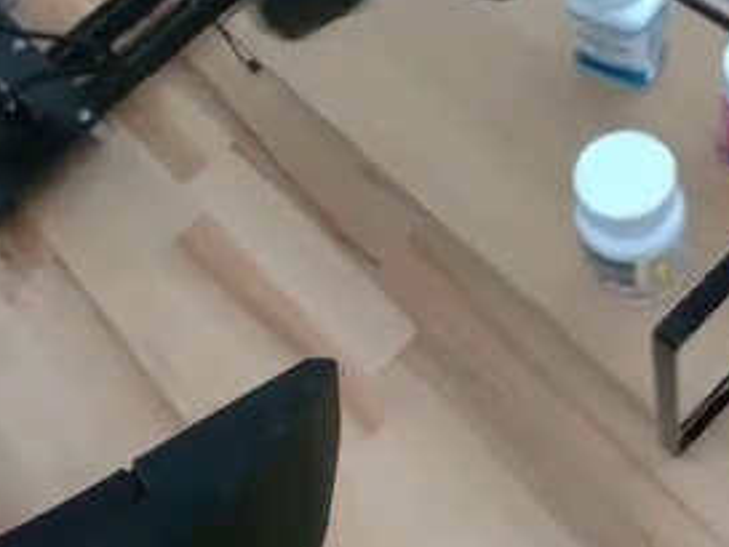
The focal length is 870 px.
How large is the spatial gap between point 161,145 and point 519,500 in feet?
1.19

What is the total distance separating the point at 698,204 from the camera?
17.28 inches

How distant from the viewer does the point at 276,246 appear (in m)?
0.57

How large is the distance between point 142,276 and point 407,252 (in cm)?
18.2

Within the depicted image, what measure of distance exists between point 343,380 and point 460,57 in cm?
20.9

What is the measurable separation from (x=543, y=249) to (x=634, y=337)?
7.0cm

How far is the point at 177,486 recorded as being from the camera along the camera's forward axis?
0.07m

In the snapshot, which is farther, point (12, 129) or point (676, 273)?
point (12, 129)

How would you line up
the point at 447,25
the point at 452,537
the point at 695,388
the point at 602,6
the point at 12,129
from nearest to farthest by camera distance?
the point at 695,388, the point at 602,6, the point at 452,537, the point at 447,25, the point at 12,129

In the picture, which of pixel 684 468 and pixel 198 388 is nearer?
pixel 684 468

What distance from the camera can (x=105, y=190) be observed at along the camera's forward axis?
0.64 meters

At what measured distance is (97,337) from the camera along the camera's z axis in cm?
59.0

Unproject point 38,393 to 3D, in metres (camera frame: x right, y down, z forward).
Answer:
(-0.204, 0.076, 0.587)

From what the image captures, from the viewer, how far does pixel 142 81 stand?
67.6 centimetres

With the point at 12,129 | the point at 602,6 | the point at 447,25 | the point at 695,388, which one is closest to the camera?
the point at 695,388

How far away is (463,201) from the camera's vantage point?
1.603ft

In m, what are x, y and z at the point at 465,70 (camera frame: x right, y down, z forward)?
(0.063, -0.124, 0.525)

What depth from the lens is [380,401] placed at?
1.657 feet

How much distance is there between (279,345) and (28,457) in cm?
17.1

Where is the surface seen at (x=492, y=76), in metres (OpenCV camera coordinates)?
(0.078, -0.120, 0.517)

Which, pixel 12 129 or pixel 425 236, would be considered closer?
pixel 425 236

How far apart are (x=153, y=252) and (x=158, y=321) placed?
52mm

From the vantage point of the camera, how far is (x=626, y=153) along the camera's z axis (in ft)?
1.19
